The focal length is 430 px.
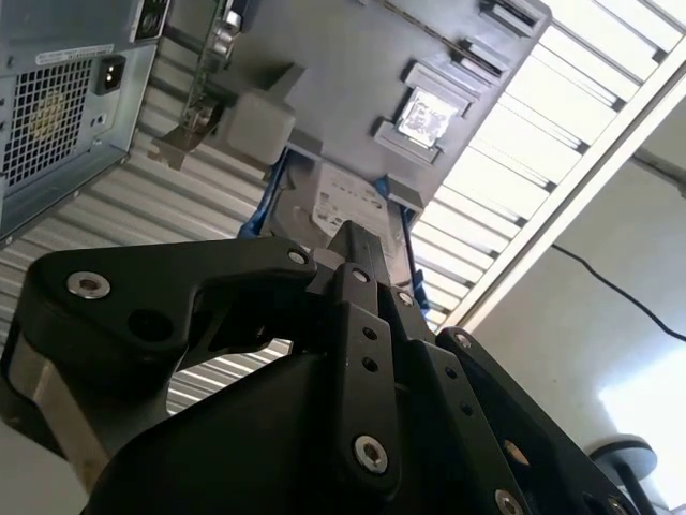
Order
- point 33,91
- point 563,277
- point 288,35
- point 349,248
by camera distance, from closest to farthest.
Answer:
point 349,248 < point 33,91 < point 288,35 < point 563,277

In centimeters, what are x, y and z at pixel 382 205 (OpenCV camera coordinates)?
(3.1, -4.0, 33.3)

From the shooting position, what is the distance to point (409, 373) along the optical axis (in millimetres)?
94

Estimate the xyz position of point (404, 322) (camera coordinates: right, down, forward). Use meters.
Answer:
(0.016, 0.017, 0.110)

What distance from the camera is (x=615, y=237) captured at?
2.627ft

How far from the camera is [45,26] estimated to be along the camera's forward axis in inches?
7.22

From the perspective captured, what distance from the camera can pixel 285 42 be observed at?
12.17 inches

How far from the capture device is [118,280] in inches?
2.93

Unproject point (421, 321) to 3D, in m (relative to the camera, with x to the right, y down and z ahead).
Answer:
(0.022, 0.018, 0.116)

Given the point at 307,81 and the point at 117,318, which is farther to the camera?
the point at 307,81

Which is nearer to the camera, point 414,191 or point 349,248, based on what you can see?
point 349,248

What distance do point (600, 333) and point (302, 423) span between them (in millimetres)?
1632

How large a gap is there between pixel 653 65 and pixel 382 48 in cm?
20.9

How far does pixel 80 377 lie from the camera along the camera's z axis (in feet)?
0.220

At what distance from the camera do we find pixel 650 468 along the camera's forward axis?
1910 mm

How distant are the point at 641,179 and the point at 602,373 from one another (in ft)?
3.634

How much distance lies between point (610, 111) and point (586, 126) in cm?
2.0

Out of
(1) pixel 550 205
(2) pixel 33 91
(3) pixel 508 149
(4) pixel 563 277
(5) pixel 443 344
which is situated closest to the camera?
(5) pixel 443 344

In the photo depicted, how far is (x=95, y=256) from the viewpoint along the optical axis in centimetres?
7.6

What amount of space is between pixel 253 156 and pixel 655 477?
2.524m

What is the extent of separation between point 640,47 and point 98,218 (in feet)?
1.557

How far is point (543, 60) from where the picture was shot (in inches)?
12.59

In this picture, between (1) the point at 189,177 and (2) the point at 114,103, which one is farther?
(1) the point at 189,177
